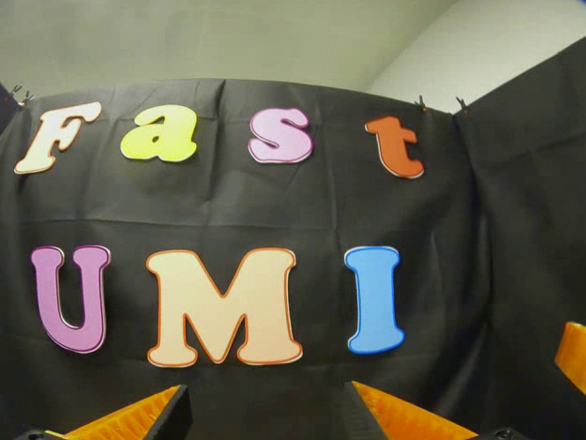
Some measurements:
In the real scene, the black cloth wall at pixel (232, 214) and the spot at (93, 169) are separated by 16.3 in, point to point.
Out of the spot at (158, 339) and the black cloth wall at pixel (232, 214), the one further from the camera is the black cloth wall at pixel (232, 214).
The spot at (282, 328) appears at a camera distance of 24.4 in.
Seen from the camera, the spot at (114, 133) lies at a depth of 28.1 in.
From the viewpoint of this photo, the spot at (349, 353) is 25.3 in away.
From the viewpoint of this photo, the spot at (84, 151) is 26.7 in away.
